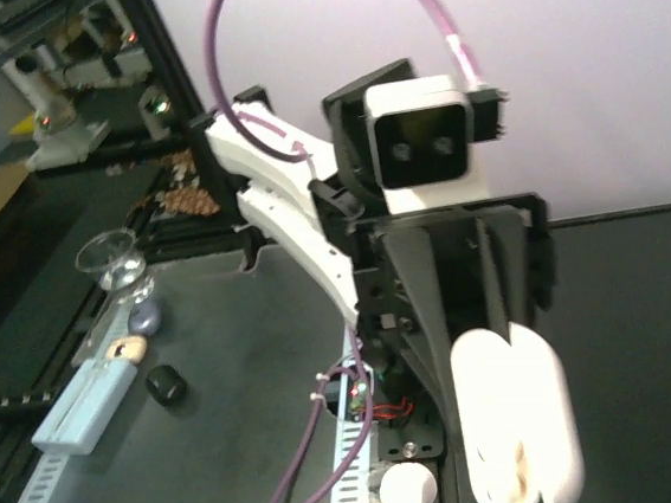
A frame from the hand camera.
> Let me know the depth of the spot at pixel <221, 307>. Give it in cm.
about 78.6 cm
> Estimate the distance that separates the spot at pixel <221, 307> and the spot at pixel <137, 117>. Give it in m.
about 0.759 m
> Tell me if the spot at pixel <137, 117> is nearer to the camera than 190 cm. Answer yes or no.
yes
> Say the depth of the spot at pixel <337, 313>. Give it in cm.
about 71.3 cm
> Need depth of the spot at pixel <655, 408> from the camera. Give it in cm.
about 48.8 cm
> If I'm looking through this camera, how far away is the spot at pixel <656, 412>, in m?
about 0.485 m
